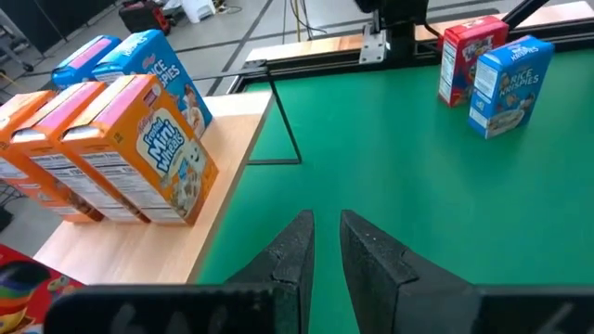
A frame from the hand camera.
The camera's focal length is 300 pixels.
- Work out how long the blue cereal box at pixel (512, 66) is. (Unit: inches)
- I'd guess 5.3in.
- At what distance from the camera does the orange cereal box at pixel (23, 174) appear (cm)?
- The orange cereal box at pixel (23, 174) sits about 26.2cm away.
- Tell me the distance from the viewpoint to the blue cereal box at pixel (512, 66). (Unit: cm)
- Roughly 36.4cm.
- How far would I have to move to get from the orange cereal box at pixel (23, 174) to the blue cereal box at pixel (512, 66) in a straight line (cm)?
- About 53.1cm.
